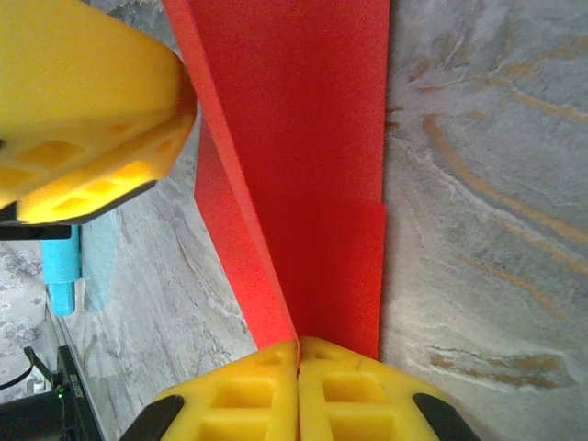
Q: Estimate the distance that separates the spot at pixel [27, 300] and the spot at pixel [294, 376].
1) 69.5 centimetres
2) 33.3 centimetres
A: 1
Q: Range to the spot at pixel [27, 300]?
1) 36.7 centimetres
2) 59.3 centimetres
A: 2
Q: how far away is the spot at pixel [294, 376] from the camera in this shot
1) 4.8 centimetres
2) 10.5 centimetres
3) 3.3 centimetres
4) 7.1 centimetres
A: 4
Q: how far away is the spot at pixel [322, 292] from the spot at pixel [382, 141]
1) 2.1 centimetres
2) 1.2 centimetres
3) 6.7 centimetres
4) 3.7 centimetres
A: 4
Q: In three-dimensional space, how far apart are the spot at pixel [477, 102] and the spot at pixel [34, 94]?
1) 19.5 centimetres
2) 12.7 centimetres
3) 5.4 centimetres
4) 8.3 centimetres
A: 4
